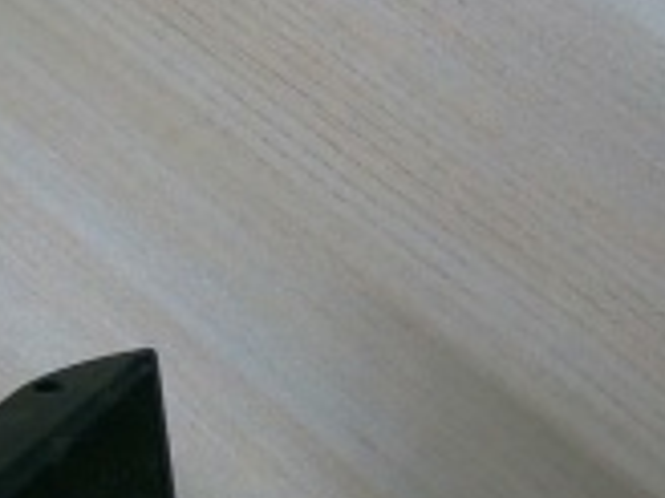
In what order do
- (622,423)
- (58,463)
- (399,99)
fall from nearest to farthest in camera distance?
(58,463), (622,423), (399,99)

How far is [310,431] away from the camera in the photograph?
0.450 feet

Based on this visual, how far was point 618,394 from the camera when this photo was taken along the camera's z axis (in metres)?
0.12

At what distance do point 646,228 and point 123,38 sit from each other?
0.09 metres

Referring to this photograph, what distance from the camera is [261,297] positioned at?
0.14 m

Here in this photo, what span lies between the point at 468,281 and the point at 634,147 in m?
0.03

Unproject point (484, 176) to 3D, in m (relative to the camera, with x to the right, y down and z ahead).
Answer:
(0.024, -0.011, 0.136)

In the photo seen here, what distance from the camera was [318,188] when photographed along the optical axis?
14.4cm

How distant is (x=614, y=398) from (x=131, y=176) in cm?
8.6

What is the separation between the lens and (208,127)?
15.2 centimetres

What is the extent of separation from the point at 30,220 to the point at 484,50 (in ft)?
0.26

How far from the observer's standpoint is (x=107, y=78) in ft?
0.52

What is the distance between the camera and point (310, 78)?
0.486 feet

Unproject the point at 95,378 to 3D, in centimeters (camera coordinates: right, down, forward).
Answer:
(-2.1, 1.2, 8.6)

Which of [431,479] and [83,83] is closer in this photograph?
[431,479]

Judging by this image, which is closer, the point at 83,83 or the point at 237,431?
the point at 237,431

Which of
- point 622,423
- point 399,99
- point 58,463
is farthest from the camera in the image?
point 399,99

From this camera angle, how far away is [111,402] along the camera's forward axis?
0.270 feet

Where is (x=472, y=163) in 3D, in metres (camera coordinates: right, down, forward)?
(0.022, -0.013, 0.137)

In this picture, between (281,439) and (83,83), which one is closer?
(281,439)

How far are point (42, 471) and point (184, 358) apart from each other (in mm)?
75

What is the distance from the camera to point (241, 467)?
14.0cm

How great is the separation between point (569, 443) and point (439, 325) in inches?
1.04
